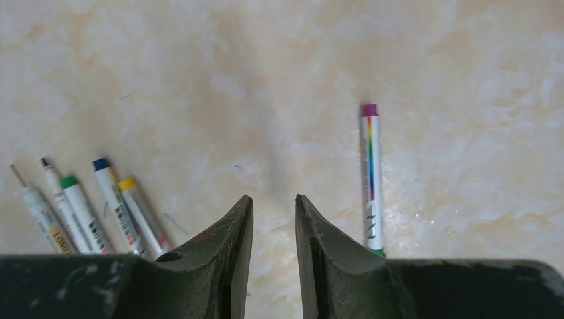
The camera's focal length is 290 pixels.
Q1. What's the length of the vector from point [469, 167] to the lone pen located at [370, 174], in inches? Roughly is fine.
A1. 3 in

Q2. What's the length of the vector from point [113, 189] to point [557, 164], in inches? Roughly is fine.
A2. 12 in

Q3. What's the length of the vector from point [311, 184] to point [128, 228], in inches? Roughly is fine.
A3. 6 in

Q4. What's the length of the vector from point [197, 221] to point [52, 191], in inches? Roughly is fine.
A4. 5 in

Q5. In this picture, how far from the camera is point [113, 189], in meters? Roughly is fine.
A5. 0.22 m

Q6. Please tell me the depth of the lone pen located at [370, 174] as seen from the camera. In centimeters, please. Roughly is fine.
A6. 19 cm

